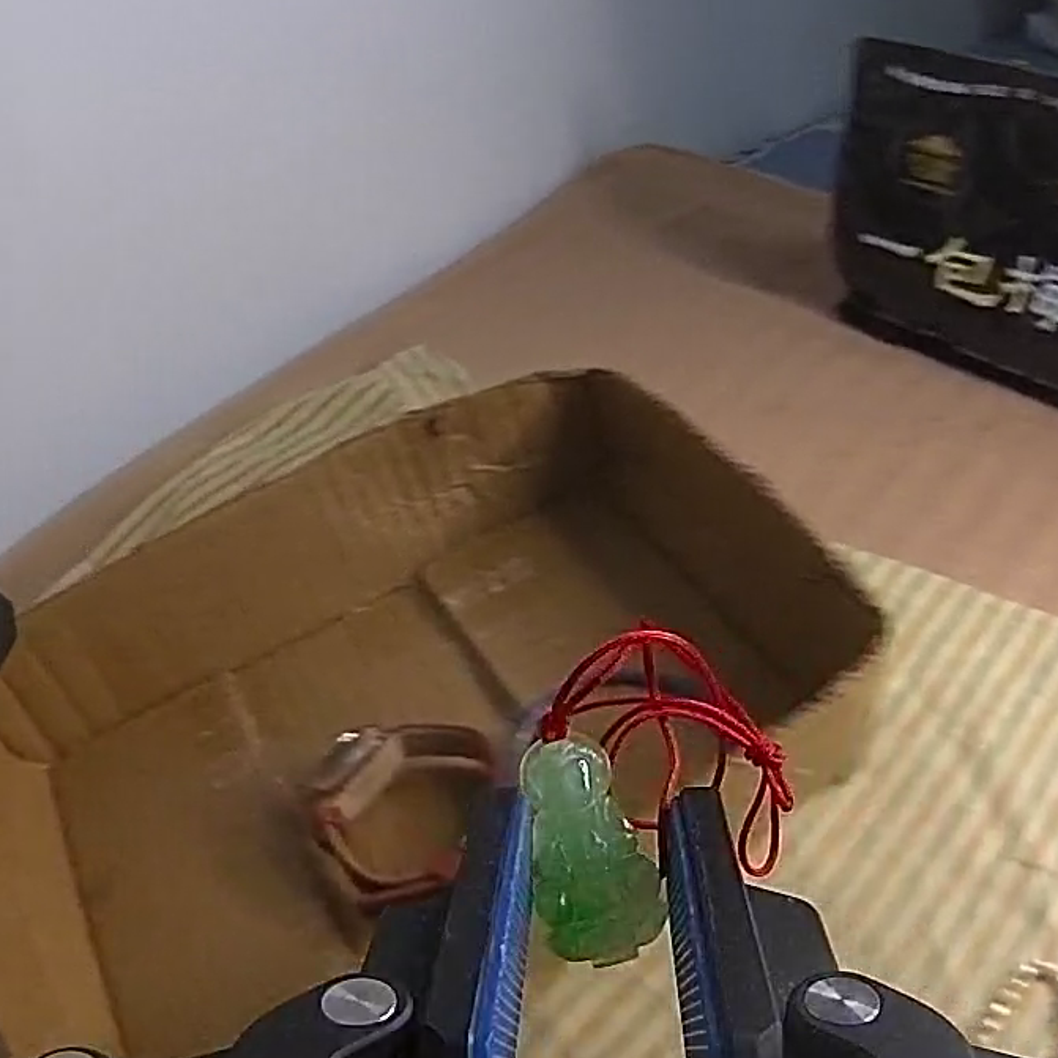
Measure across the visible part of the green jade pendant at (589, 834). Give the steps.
Real size ~ 3.1 cm
Edge pixels: (578, 738), (606, 965)
Size in the image = sqrt((606 - 578)**2 + (965 - 738)**2) = 229 px
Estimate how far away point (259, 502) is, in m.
0.312
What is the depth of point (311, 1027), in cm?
7.5
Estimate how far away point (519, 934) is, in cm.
10.0
